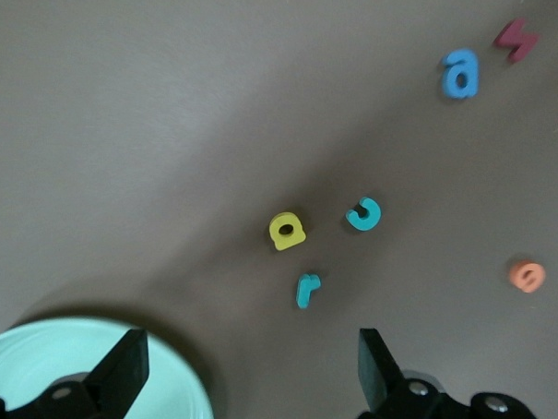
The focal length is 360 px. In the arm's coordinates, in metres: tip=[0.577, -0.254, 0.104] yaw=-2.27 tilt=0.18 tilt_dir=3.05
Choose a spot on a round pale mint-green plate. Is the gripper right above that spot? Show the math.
Round pale mint-green plate: at (32, 354)
Where the gripper would land: (248, 249)
Offset right in the picture ≈ -0.162 m
Offset up in the picture ≈ -0.070 m
Picture right, in the arm's axes = (cos(yaw), sin(yaw)) = (cos(-2.27), sin(-2.27)) = (-0.644, -0.765)
Picture up, in the arm's axes = (-sin(yaw), cos(yaw)) = (0.765, -0.644)
Move = offset right × picture right + offset up × picture up = -0.162 × (-0.644, -0.765) + (-0.070) × (0.765, -0.644) = (0.051, 0.169) m
New position = tip + move = (0.577, -0.254) + (0.051, 0.169) = (0.628, -0.085) m
Length of the move = √(0.051² + 0.169²) = 0.177 m
Lined up (within 0.02 m)? 0.177 ≥ 0.02, so no
